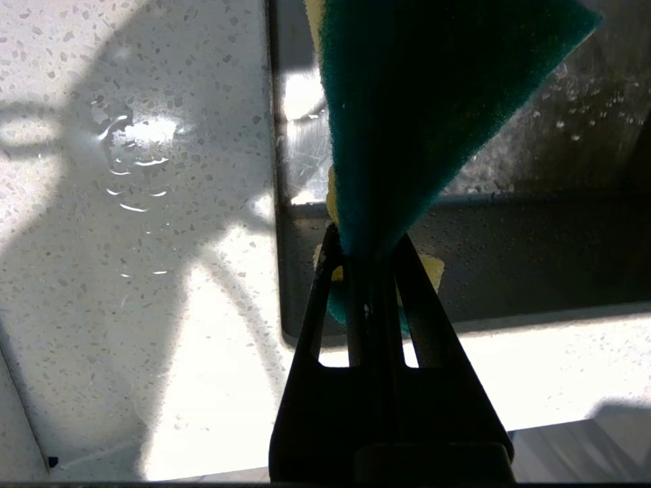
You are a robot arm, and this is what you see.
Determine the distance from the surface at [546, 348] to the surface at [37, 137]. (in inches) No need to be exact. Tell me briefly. A string stretched from the surface at [546, 348] to the surface at [37, 137] would measure 13 inches.
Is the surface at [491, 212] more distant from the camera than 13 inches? yes
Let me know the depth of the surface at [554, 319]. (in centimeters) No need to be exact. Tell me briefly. Relative to the camera, the surface at [554, 319] sits at a depth of 31 centimeters.
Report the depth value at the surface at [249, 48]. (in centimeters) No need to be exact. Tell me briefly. From where the picture was taken, the surface at [249, 48] is about 20 centimeters away.
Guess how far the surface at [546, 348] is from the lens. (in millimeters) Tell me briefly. The distance from the camera to the surface at [546, 348] is 313 millimeters.
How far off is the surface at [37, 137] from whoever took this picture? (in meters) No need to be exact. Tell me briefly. The estimated depth of the surface at [37, 137] from the camera is 0.20 meters.
